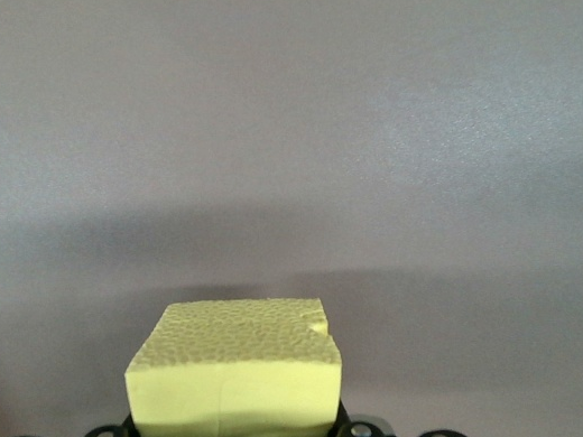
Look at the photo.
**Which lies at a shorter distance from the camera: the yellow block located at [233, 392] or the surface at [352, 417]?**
The yellow block located at [233, 392].

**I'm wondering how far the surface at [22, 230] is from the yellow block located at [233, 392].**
Approximately 19.8 cm.

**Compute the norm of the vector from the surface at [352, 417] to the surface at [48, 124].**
Approximately 24.0 cm.

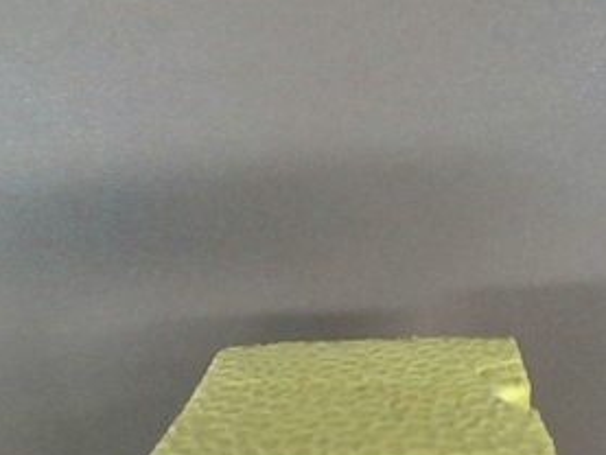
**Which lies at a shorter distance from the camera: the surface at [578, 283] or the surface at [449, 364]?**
The surface at [449, 364].

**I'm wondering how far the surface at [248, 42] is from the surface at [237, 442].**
Approximately 14.5 cm.

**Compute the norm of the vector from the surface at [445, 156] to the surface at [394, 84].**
Approximately 2.5 cm.

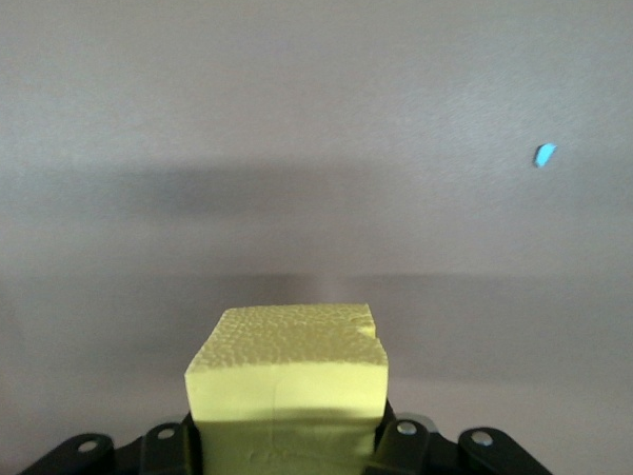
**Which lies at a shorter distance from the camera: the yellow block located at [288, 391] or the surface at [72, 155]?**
The yellow block located at [288, 391].

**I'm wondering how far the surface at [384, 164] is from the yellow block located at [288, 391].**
Approximately 14.8 cm.

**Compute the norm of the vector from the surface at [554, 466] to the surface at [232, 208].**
Approximately 25.8 cm.

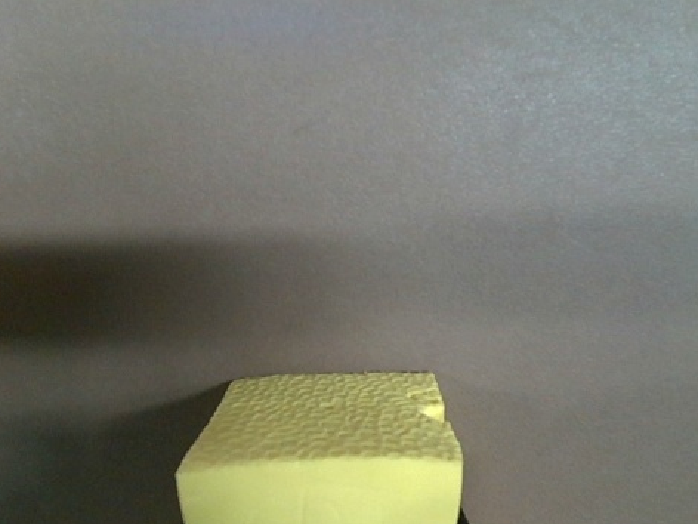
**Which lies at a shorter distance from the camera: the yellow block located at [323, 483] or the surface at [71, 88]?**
The yellow block located at [323, 483].

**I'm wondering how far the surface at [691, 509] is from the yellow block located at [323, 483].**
Approximately 13.8 cm.

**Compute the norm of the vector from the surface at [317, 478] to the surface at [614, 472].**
Approximately 11.3 cm.

